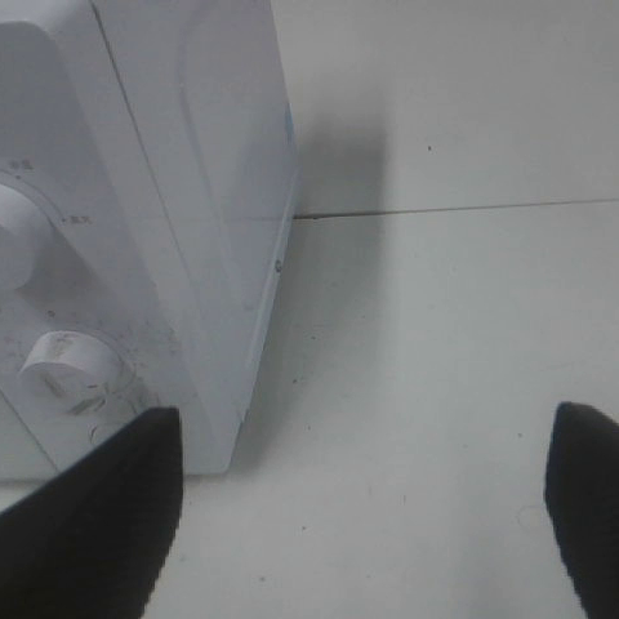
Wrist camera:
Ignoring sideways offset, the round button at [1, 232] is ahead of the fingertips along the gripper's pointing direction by 11 cm.
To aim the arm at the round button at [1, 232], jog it 12 cm left and 1 cm up.
